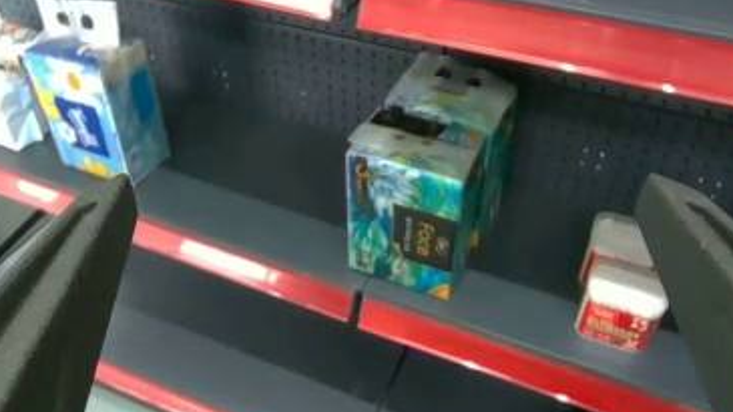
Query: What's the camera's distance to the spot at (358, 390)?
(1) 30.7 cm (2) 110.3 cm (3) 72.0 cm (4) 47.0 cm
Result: (2)
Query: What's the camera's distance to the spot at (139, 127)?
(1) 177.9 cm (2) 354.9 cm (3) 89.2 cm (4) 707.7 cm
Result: (3)
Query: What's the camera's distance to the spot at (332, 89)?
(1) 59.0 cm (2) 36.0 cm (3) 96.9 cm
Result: (3)
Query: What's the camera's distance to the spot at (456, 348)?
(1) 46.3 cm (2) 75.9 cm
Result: (2)
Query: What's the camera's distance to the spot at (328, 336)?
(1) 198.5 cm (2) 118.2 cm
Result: (2)
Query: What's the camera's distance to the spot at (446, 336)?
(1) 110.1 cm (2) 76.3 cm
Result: (2)
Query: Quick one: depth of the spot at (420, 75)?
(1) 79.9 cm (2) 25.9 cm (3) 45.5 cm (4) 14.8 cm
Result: (1)
